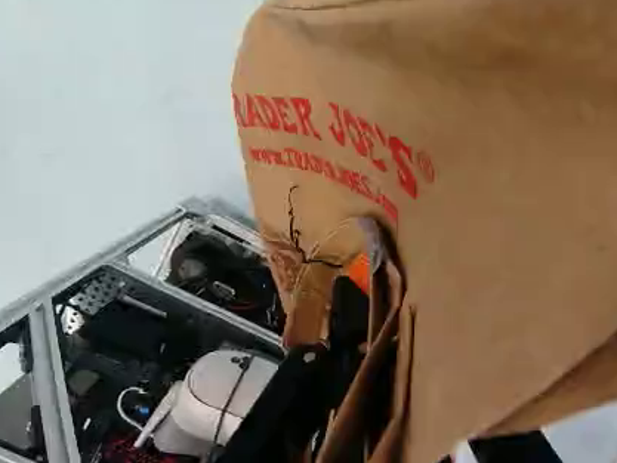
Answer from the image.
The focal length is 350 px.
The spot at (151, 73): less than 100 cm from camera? Yes.
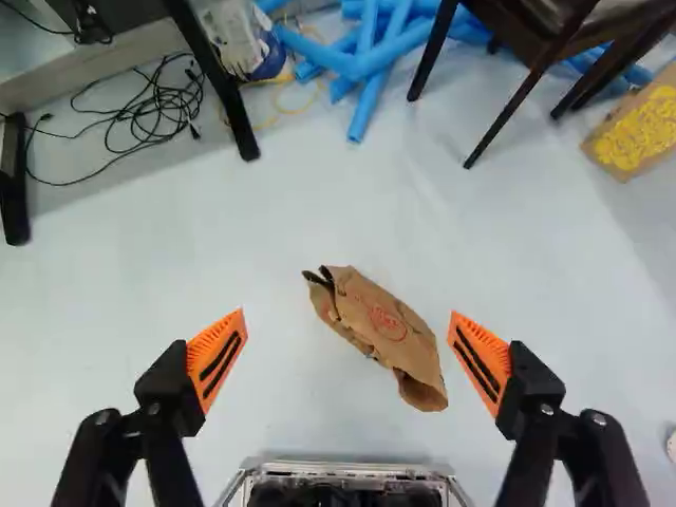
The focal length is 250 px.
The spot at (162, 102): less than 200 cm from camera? Yes.
